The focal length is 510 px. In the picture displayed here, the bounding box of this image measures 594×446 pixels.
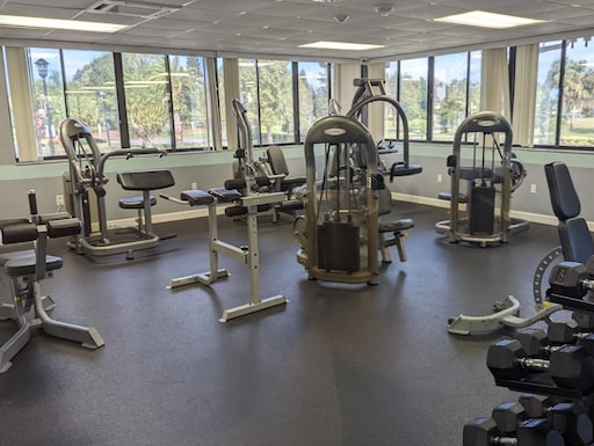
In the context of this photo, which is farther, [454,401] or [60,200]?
[60,200]

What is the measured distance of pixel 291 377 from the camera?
2.91 metres

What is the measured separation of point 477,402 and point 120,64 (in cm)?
623

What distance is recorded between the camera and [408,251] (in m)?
5.41

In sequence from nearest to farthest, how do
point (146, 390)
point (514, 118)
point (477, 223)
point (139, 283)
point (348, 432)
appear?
1. point (348, 432)
2. point (146, 390)
3. point (139, 283)
4. point (477, 223)
5. point (514, 118)

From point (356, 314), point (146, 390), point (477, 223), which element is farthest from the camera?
point (477, 223)

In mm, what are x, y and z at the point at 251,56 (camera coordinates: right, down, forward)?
(-690, -2536, 7688)

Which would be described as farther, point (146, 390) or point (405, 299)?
point (405, 299)

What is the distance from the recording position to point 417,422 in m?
2.42

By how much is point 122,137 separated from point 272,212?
229 cm

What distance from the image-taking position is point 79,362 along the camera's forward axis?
3226 mm

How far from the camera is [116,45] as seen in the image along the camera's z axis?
21.7 ft

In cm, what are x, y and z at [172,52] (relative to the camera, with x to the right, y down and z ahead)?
(-173, -238, 712)

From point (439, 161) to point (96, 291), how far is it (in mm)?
5458

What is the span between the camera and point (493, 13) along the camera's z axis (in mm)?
4719

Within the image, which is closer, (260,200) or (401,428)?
(401,428)

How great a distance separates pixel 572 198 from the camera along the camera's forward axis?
8.82ft

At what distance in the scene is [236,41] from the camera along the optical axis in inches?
255

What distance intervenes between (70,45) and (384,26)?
12.6 ft

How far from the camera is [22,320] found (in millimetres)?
3569

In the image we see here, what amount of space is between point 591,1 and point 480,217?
7.87 ft

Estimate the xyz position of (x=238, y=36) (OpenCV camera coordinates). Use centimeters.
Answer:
(-70, -224, 608)

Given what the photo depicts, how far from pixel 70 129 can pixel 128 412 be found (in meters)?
3.95
